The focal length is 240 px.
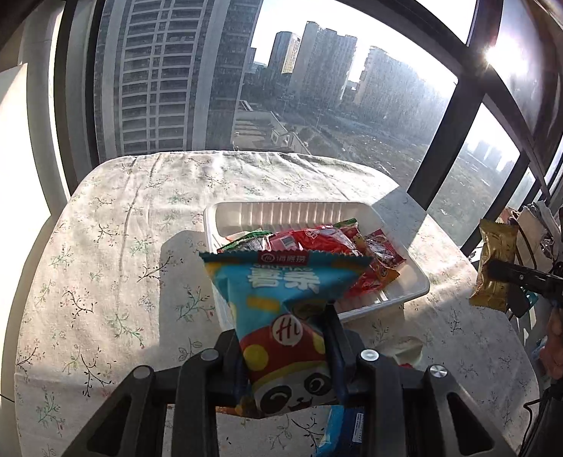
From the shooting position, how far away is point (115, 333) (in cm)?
17.0

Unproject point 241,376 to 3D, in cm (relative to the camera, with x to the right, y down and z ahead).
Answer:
(-1.5, 5.3, 7.1)

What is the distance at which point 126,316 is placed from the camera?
187mm

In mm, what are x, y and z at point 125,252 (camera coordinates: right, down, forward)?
(-196, 25, 246)

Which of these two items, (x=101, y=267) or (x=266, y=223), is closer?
(x=101, y=267)

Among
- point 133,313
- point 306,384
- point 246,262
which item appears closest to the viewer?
point 306,384

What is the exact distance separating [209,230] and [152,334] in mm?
133

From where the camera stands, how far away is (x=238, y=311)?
0.08 metres

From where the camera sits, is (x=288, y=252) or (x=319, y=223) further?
(x=319, y=223)

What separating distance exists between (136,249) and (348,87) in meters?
0.61

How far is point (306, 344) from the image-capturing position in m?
0.08

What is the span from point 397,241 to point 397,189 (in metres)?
0.32

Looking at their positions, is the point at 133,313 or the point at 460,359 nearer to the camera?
the point at 133,313

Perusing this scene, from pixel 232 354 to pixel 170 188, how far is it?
35.6cm

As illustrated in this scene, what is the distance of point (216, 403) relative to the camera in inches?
2.38

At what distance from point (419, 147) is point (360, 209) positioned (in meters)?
0.56

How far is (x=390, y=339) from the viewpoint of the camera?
23.0 cm

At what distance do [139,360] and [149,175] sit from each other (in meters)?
0.34

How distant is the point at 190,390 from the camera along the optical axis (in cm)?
5.6

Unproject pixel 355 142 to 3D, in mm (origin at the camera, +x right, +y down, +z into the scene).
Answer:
(223, -267, 658)

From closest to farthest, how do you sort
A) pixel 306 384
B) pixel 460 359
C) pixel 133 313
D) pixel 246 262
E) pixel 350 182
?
pixel 306 384 < pixel 246 262 < pixel 133 313 < pixel 460 359 < pixel 350 182

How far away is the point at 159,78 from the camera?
39.7 cm

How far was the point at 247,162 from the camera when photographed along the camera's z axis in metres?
0.49
